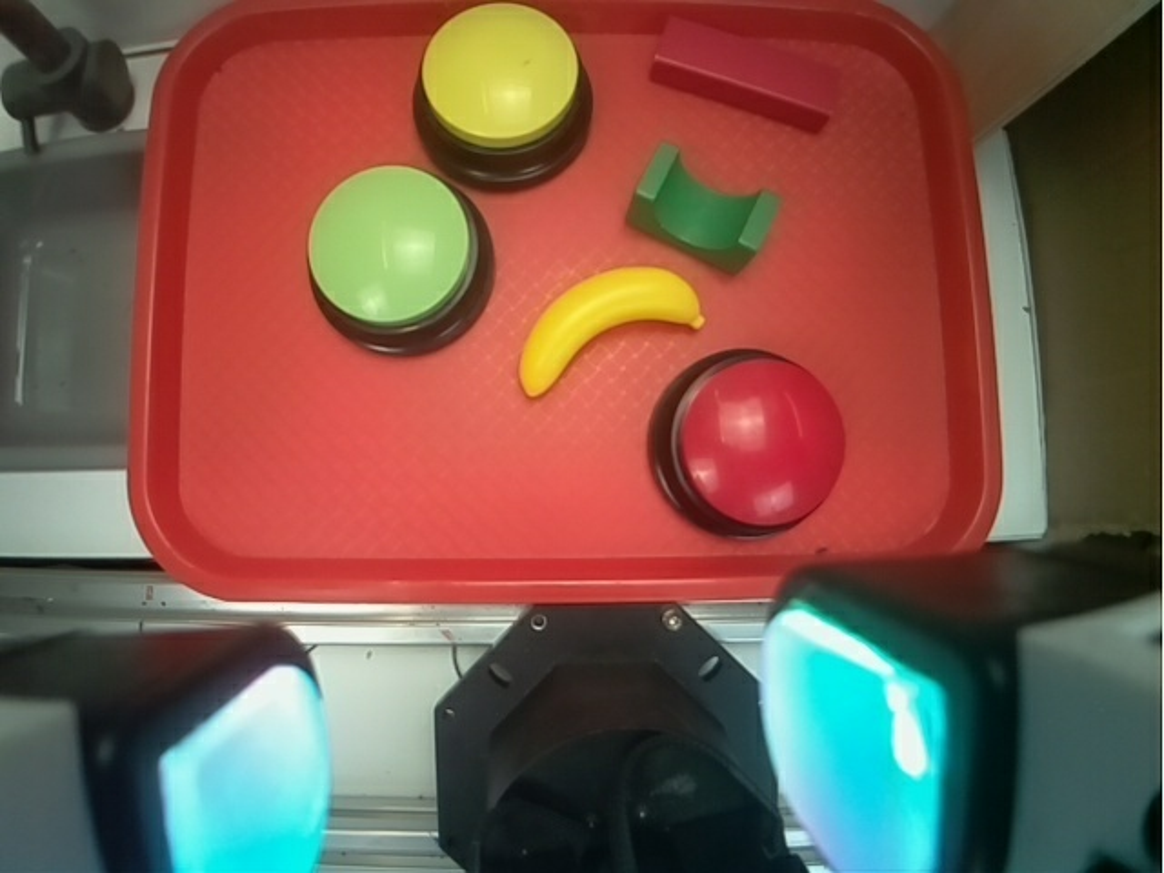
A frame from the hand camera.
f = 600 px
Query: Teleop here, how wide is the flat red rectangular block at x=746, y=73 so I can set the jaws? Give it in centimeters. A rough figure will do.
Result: 3
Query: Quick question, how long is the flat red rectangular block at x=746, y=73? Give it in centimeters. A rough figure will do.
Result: 9
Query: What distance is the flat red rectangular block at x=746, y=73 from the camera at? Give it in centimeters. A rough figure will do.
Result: 29
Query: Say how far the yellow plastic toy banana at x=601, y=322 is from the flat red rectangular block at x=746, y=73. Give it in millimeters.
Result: 148
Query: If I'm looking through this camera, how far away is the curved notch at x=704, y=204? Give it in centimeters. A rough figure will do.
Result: 28
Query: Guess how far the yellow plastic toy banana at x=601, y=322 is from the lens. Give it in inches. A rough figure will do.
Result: 11
